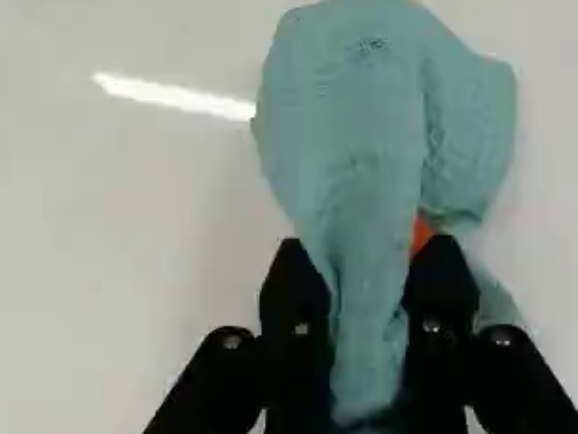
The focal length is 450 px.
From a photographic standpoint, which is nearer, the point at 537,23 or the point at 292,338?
the point at 292,338

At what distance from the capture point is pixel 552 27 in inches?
8.27

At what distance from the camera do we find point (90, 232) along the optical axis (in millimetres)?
228

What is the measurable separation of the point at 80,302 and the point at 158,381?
1.96 inches

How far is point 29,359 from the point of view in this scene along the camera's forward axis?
218mm

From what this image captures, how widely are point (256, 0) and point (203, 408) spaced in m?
0.21

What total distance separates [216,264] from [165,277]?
23mm

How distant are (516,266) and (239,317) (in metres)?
0.12

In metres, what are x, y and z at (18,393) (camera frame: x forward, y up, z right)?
(0.215, -0.069, -0.108)

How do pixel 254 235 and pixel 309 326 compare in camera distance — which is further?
pixel 254 235

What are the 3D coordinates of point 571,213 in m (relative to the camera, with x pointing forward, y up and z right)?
(0.190, 0.001, 0.128)

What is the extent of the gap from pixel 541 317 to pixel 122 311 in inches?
7.02

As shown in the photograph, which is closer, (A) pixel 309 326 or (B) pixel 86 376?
(A) pixel 309 326

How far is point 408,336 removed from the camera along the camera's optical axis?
0.419ft

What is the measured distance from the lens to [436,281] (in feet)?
0.42

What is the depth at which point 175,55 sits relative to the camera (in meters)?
0.24

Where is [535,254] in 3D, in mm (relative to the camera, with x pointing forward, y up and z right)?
(189, -17, 108)

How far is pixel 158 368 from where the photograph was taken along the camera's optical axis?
0.683 feet

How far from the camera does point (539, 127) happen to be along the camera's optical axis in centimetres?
20.1

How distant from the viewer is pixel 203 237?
0.22 metres

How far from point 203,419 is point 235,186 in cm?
12.1
